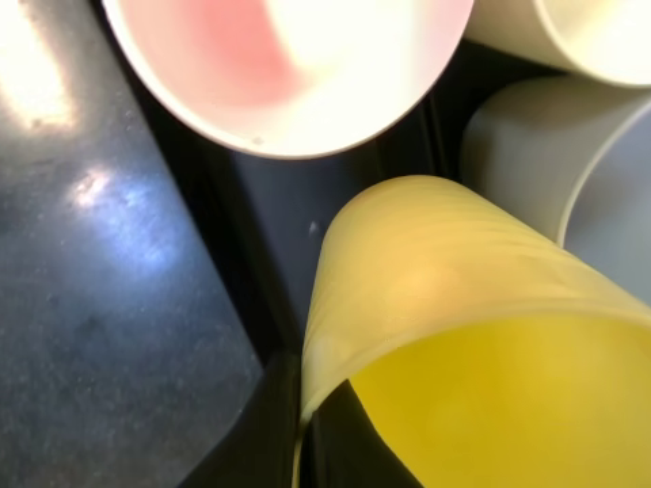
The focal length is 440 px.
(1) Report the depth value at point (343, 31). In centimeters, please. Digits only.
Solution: 17.1
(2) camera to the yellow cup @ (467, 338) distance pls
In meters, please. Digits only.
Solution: 0.149
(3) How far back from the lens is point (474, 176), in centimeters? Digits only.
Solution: 18.9
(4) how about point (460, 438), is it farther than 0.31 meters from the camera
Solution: No
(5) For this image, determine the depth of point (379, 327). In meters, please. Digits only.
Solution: 0.082
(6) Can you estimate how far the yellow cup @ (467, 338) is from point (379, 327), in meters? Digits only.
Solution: 0.077
